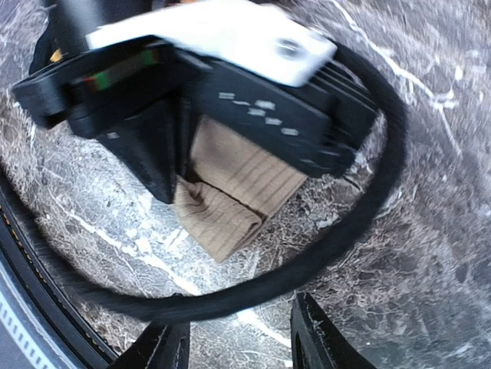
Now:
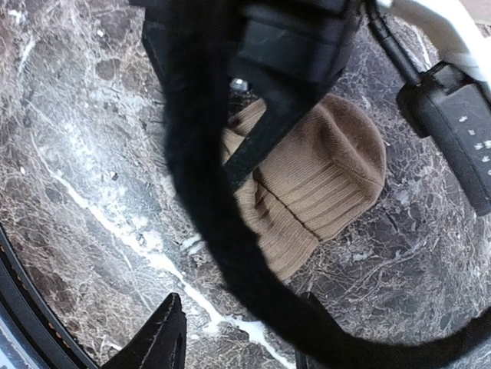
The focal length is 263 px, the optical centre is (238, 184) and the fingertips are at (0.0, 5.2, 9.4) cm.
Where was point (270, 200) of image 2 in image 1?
[215, 190]
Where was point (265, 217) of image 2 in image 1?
[206, 210]
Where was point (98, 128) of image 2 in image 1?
[91, 172]
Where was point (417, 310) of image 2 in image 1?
[418, 267]
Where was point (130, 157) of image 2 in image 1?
[116, 187]
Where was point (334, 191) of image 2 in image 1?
[268, 169]
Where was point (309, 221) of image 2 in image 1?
[252, 201]
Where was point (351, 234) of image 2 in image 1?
[307, 203]
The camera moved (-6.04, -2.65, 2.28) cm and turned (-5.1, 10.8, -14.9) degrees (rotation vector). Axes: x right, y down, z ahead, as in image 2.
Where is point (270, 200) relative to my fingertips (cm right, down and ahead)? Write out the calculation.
Same point in image 1: (215, 190)
Lens distortion: small
With the camera's turn undone = (215, 190) rotated by (5.1, -10.8, 14.9) degrees = (166, 154)
Parallax in x = 166 - 270 = -104 px
Pixels from centre = 166 - 238 = -72 px
Depth = (focal length × move right - pixels from centre × move ahead) / parallax = (263 × (-6.04) - (-72) × 2.28) / (-104) = (-1588.52 - (-164.16)) / (-104) = -1424.36 / (-104) = 13.7 cm
Right of the camera = (x - centre x) × depth / focal length = (270 - 238) × 13.7 / 263 = 1.7 cm
Down from the camera = (y - centre y) × depth / focal length = (200 - 184) × 13.7 / 263 = 0.8 cm
From the fingertips = (right, down, depth) - fingertips = (1.7, 0.8, 13.7) - (0.0, 5.2, 9.4) = (1.7, -4.4, 4.3) cm
Would closing now pinch that exact spot? no
